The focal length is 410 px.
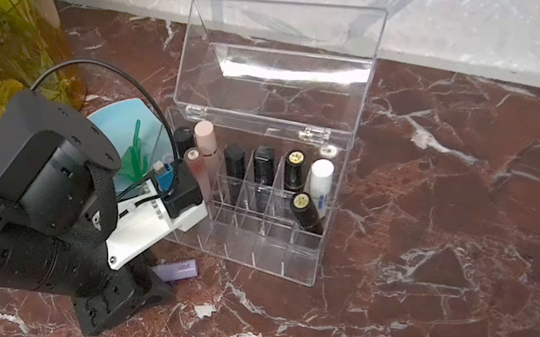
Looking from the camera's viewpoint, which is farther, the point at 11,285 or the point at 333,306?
the point at 333,306

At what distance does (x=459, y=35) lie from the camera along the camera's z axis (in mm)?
589

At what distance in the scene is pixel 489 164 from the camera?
1.614 ft

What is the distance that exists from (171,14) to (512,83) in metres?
0.46

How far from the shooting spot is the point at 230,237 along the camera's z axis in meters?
0.44

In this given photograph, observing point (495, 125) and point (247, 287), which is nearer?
point (247, 287)

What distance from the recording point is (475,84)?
55.7 centimetres

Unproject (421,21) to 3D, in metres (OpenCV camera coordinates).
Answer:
(0.170, -0.158, 0.591)

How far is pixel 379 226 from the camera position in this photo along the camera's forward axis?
0.45m

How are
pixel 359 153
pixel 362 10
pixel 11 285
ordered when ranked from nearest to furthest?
pixel 11 285, pixel 362 10, pixel 359 153

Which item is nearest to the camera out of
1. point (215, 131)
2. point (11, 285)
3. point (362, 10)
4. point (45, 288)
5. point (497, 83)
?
point (11, 285)

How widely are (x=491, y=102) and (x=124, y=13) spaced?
20.89 inches

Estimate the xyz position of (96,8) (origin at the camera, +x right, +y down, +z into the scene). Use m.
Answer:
(-0.299, -0.254, 0.712)

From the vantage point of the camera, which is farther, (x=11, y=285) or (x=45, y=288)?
(x=45, y=288)

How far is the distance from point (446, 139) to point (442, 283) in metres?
0.16

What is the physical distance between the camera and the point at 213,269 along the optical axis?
0.42 metres

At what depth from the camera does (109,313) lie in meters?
0.30

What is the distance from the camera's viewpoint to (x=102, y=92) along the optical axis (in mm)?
591

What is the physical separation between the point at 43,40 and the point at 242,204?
0.34 metres

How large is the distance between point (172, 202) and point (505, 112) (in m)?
0.39

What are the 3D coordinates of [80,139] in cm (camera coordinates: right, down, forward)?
(-11.5, -1.8, 24.0)

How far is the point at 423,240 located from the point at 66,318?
0.37 m

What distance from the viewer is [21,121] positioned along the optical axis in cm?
21.6
